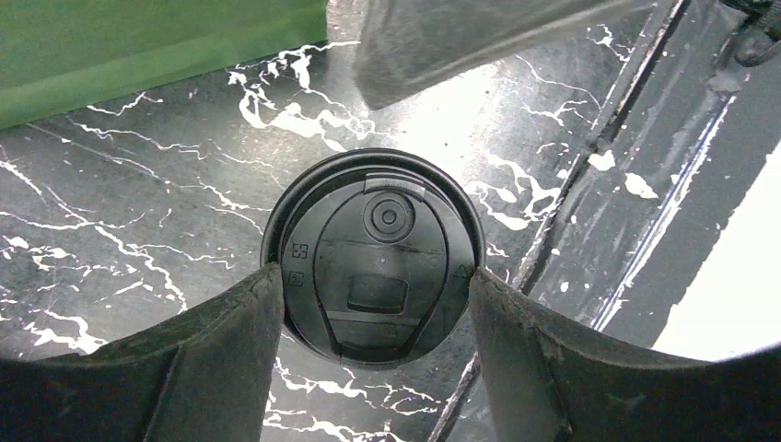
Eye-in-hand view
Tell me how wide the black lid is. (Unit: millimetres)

I'd put it at 77 millimetres.

